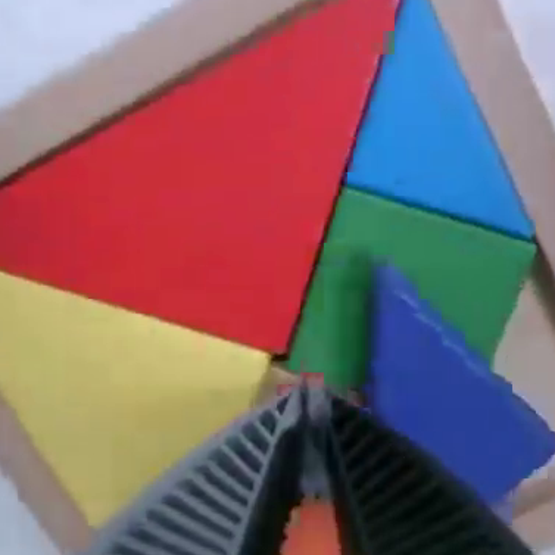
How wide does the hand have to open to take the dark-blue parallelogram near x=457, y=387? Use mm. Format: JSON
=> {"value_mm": 19}
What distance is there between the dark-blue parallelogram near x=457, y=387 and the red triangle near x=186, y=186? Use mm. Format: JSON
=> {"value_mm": 56}
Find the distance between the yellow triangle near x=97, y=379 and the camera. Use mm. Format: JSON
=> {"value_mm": 120}
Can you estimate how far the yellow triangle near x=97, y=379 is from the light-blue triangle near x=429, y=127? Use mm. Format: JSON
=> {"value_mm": 73}
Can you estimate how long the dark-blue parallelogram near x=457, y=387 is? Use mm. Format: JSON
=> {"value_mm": 37}
